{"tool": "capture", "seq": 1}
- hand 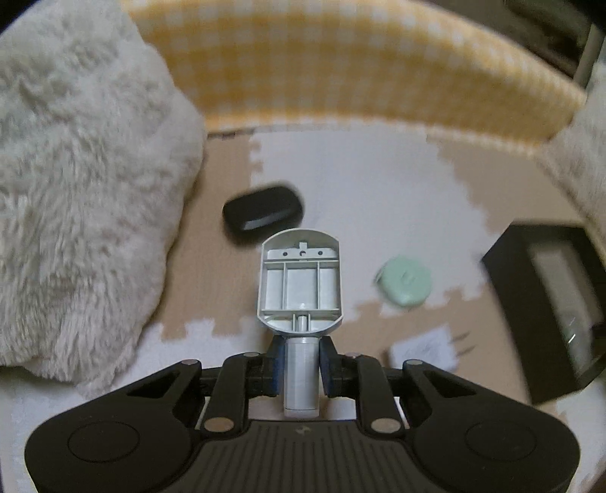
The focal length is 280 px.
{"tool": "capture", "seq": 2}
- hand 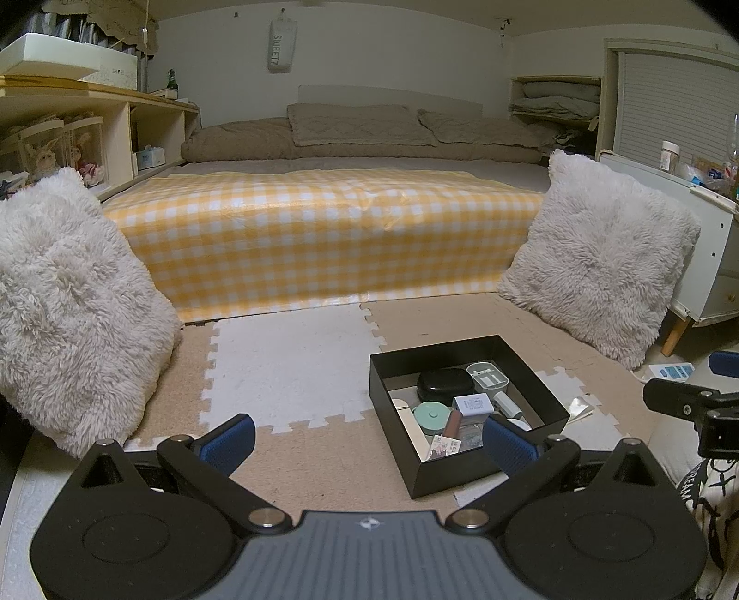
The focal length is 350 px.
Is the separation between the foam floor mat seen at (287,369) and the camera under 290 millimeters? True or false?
false
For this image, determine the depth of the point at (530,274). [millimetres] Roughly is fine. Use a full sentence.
By my estimate, the point at (530,274) is 664 millimeters from the camera.
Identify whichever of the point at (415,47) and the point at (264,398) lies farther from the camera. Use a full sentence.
Comparing the point at (415,47) with the point at (264,398), the object at greater depth is the point at (415,47).
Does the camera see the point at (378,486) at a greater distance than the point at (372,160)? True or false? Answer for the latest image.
false
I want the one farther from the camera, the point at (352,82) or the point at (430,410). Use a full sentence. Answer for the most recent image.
From the camera's viewpoint, the farther of the point at (352,82) and the point at (430,410) is the point at (352,82).
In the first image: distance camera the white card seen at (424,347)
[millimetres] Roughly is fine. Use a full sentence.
From the lens, the white card seen at (424,347) is about 192 millimeters away.
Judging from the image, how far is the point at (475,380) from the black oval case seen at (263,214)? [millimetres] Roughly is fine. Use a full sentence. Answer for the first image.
As the crow flies, the point at (475,380) to the black oval case seen at (263,214) is 250 millimeters.
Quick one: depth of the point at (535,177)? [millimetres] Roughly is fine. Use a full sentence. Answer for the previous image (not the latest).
Relative to the camera, the point at (535,177) sits at a depth of 404 millimeters.
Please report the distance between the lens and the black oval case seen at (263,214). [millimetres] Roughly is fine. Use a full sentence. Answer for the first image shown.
The black oval case seen at (263,214) lies at roughly 254 millimeters from the camera.
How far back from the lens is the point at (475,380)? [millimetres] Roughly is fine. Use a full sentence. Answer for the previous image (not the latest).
Relative to the camera, the point at (475,380) sits at a depth of 210 millimeters.
